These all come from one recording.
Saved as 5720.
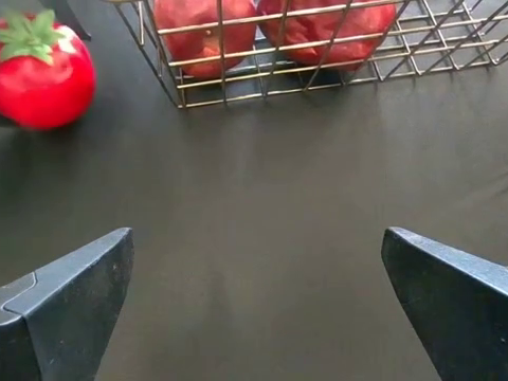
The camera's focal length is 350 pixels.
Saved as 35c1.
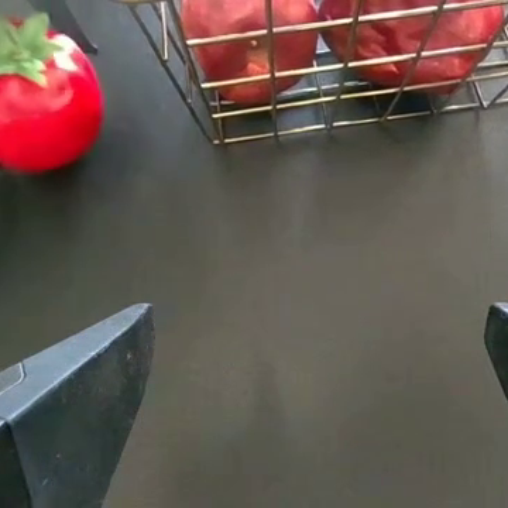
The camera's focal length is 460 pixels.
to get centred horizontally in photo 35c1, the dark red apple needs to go left.
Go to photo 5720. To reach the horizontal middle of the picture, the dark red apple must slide left.
